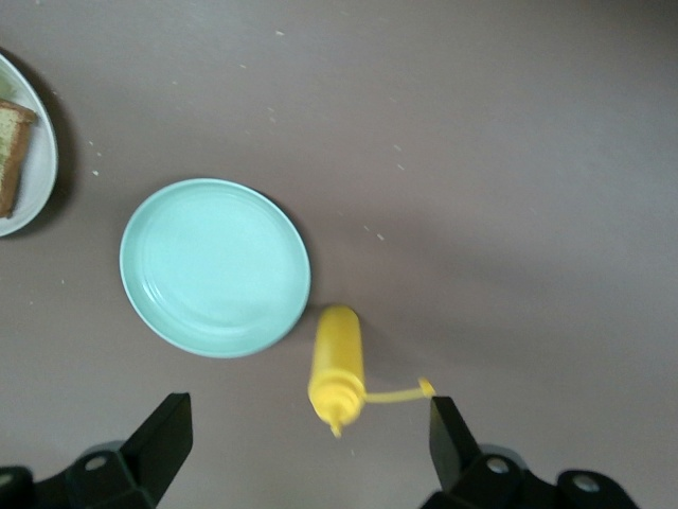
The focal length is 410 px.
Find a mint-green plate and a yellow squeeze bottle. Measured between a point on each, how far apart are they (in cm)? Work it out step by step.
Mint-green plate: pixel (215, 269), depth ≈ 45.2 cm
Yellow squeeze bottle: pixel (337, 395), depth ≈ 32.9 cm
Gap across the image ≈ 16.6 cm
Depth gap = 45.2 - 32.9 = 12.3 cm
Distance = √(gap across the image² + depth gap²) = √(16.6² + 12.3²) = 20.7 cm
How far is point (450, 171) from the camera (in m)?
0.428
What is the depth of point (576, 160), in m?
0.426
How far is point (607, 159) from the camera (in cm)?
42.6
